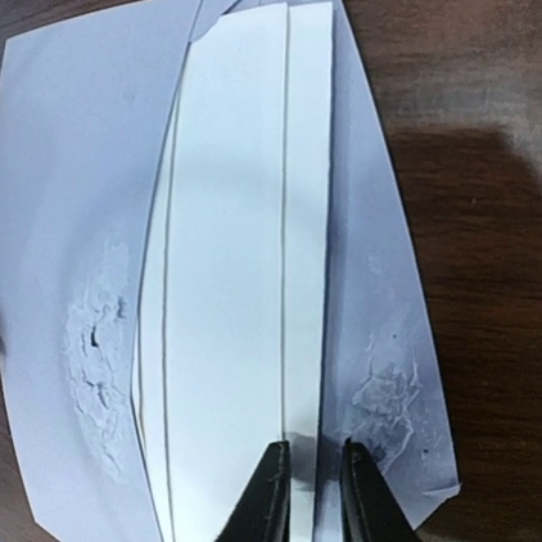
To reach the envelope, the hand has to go left.
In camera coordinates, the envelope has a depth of 114 mm.
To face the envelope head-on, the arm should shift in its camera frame up.
